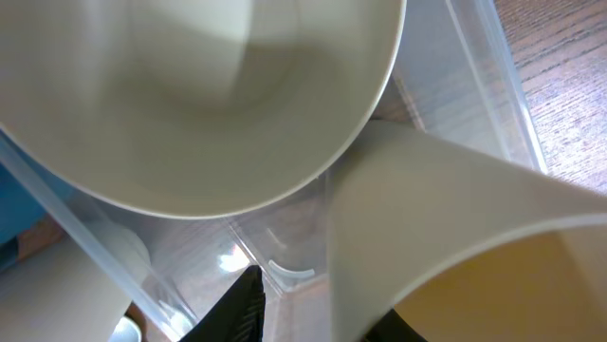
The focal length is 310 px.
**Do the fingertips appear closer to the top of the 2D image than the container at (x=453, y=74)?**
no

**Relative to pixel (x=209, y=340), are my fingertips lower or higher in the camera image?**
higher

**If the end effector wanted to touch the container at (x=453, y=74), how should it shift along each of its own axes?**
right: 101 mm, up: 40 mm and forward: 144 mm

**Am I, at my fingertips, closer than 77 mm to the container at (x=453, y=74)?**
no

